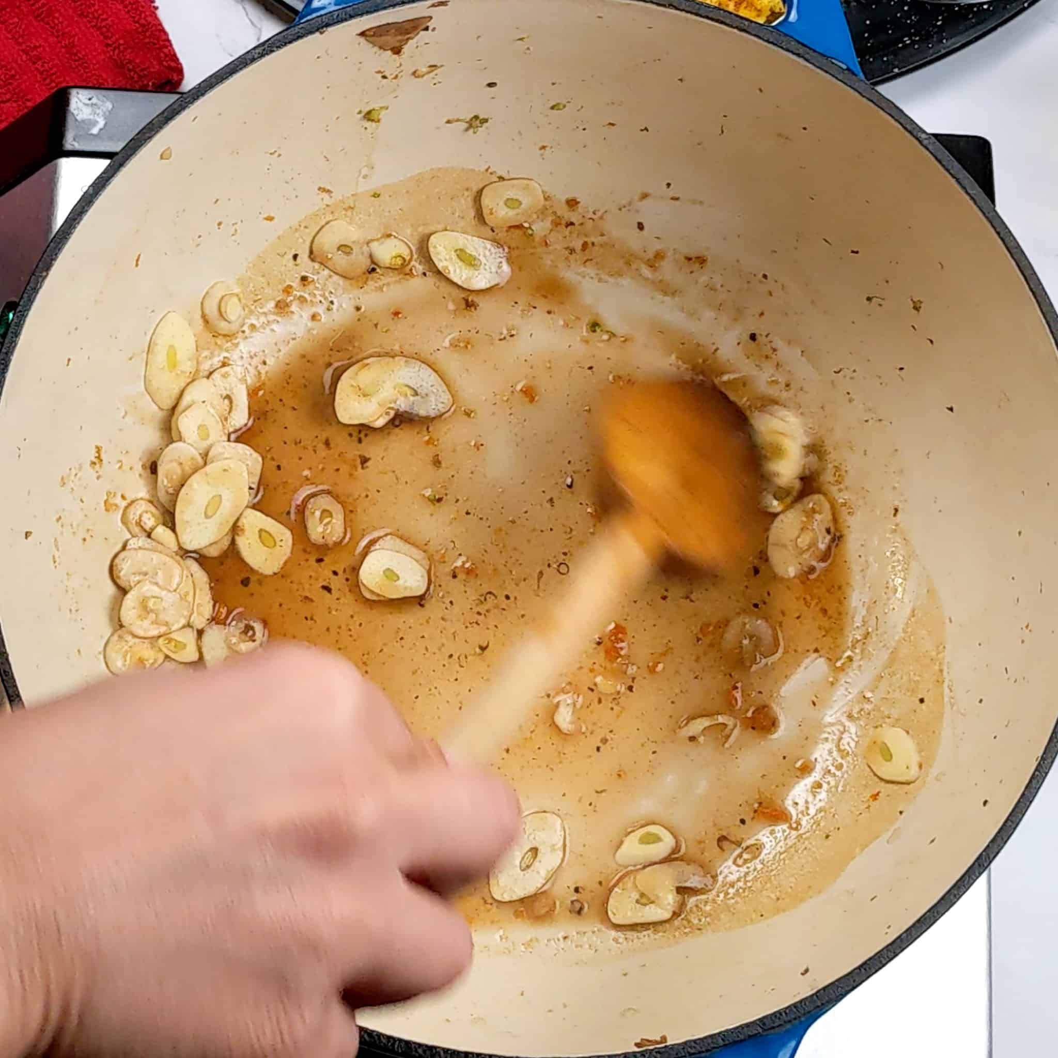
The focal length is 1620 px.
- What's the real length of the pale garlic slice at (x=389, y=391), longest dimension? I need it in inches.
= 1.2
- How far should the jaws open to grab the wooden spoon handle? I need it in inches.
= 0.5
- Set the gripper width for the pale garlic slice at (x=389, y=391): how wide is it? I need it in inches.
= 0.6
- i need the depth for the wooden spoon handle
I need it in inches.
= 16.5
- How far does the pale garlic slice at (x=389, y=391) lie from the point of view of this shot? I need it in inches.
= 16.5
